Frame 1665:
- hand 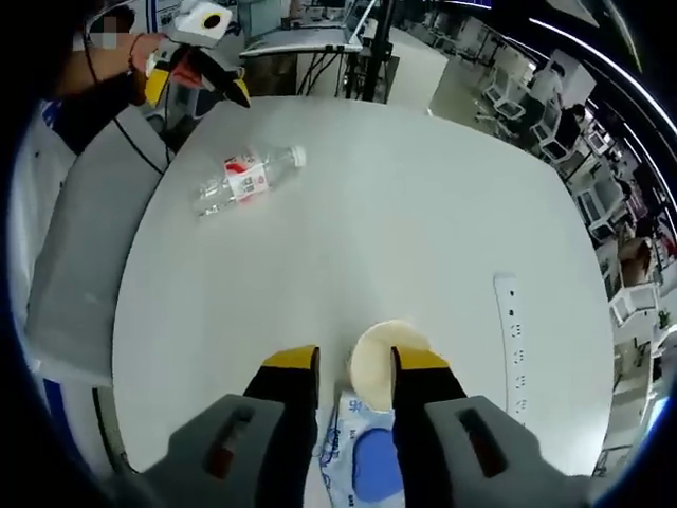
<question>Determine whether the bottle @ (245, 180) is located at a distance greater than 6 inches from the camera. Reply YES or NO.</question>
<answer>YES</answer>
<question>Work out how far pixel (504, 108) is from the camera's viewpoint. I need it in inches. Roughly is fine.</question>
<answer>74</answer>
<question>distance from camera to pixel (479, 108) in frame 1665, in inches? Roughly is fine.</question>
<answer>101</answer>
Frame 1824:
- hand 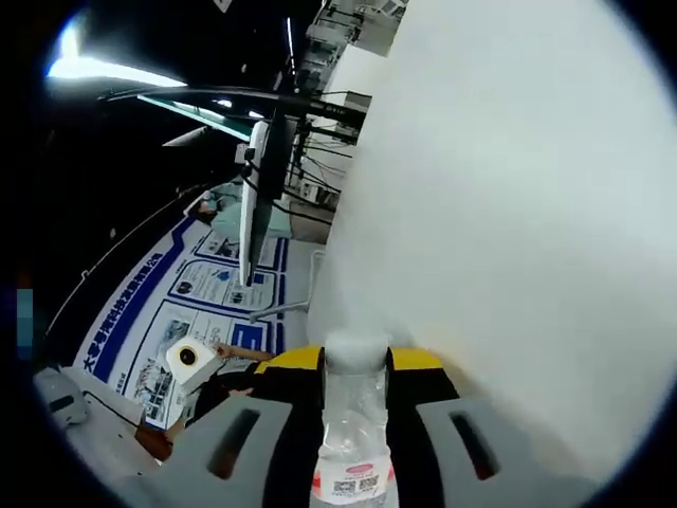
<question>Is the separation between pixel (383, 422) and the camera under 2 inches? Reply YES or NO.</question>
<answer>NO</answer>
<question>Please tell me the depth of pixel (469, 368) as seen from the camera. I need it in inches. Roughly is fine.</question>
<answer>3</answer>
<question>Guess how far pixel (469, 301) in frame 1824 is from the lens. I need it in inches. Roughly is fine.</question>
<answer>4</answer>
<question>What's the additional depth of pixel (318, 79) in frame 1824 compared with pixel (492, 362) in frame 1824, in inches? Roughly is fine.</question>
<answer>152</answer>
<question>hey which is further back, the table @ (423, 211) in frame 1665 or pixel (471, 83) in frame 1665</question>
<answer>pixel (471, 83) in frame 1665</answer>
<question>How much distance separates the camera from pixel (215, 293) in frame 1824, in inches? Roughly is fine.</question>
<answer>74</answer>
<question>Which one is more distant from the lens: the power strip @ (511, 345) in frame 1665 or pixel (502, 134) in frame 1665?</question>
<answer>pixel (502, 134) in frame 1665</answer>
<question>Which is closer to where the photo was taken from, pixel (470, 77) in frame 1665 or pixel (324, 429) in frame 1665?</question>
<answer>pixel (324, 429) in frame 1665</answer>
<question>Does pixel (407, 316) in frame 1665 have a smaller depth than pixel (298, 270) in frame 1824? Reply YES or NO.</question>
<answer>YES</answer>
